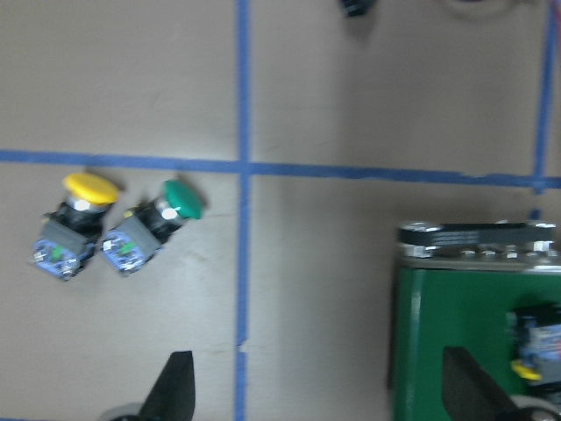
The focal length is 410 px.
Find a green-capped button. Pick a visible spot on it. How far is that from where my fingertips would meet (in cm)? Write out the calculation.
Where the fingertips would meet: at (314, 357), depth ≈ 16.0 cm
Green-capped button: at (181, 199), depth ≈ 32.2 cm
Forward = object depth - fingertip depth = 32.2 - 16.0 = 16.2 cm
Right of the fingertips ≈ -9.3 cm
Down from the fingertips ≈ -6.7 cm
Distance = √(forward² + right² + down²) = √(16.2² + (-9.3)² + (-6.7)²) = 19.8 cm
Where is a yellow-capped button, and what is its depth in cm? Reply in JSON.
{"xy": [90, 188], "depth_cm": 32.3}
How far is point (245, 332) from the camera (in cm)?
36.2
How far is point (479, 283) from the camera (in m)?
0.315
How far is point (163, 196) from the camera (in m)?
0.328
